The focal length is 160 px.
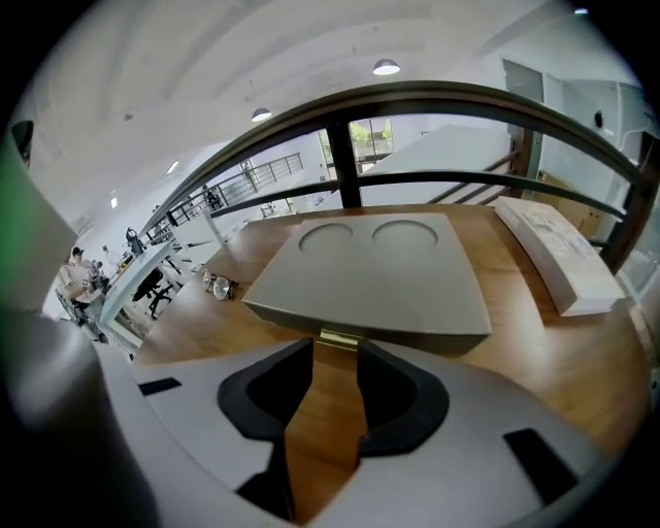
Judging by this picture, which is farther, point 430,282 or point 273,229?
point 273,229

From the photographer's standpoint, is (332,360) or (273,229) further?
(273,229)

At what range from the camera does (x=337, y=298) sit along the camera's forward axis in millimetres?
142

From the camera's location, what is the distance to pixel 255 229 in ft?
1.583

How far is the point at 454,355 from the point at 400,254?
0.385 feet

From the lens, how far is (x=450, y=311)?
10.3 centimetres

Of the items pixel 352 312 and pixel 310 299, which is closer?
pixel 352 312

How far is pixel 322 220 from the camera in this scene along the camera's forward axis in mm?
273

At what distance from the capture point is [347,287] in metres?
0.149

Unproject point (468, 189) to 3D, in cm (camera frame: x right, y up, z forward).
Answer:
(162.9, 88.2, 137.9)

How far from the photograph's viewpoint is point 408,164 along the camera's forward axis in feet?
4.702

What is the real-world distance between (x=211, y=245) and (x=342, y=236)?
0.652 m

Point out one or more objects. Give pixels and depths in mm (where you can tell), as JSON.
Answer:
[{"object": "box", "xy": [366, 272], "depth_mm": 157}, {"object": "dark railing", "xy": [434, 104]}]

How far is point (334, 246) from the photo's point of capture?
0.674 feet

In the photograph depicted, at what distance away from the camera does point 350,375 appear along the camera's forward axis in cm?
13.2

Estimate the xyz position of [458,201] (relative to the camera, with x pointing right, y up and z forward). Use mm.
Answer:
(1569, 766, 1528)

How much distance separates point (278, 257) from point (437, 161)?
199.4 cm

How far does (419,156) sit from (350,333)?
1.976 m
